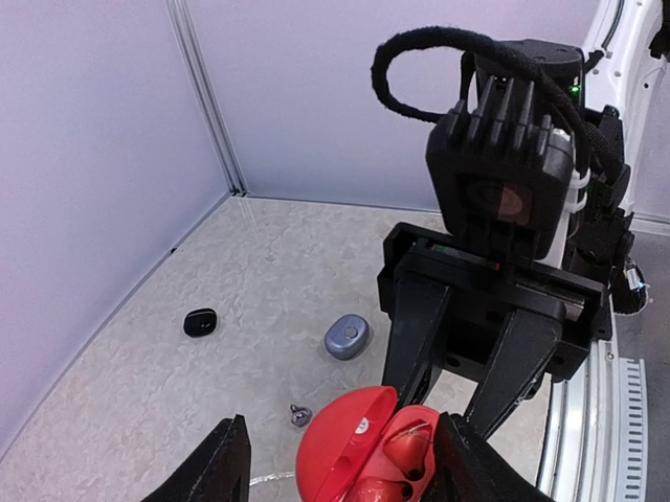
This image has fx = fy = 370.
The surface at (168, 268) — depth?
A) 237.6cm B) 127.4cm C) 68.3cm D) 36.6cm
C
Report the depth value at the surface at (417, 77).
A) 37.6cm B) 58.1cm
B
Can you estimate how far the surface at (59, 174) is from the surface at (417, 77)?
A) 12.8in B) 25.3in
B
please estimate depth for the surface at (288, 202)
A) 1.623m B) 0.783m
B
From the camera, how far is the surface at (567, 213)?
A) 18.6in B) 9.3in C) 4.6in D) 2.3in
C
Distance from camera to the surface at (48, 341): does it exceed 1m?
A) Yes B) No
B
